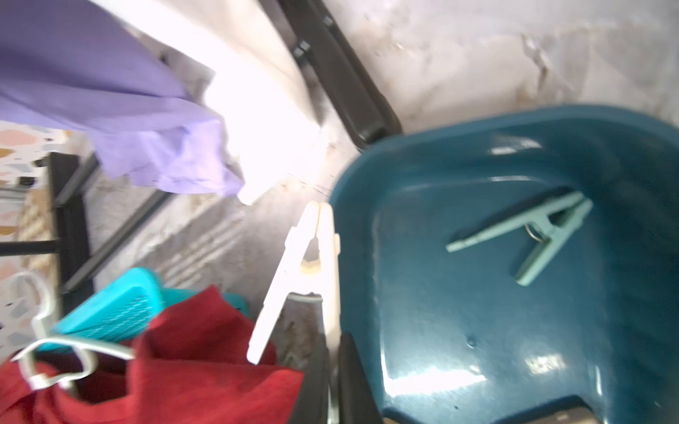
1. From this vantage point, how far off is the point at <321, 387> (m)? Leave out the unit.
0.067
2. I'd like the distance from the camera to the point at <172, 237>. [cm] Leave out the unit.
33.4
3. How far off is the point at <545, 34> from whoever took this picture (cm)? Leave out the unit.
16.1
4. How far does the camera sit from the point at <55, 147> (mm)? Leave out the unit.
588
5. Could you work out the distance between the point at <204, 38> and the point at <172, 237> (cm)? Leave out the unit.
29.0
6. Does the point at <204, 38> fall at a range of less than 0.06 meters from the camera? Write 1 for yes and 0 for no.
0
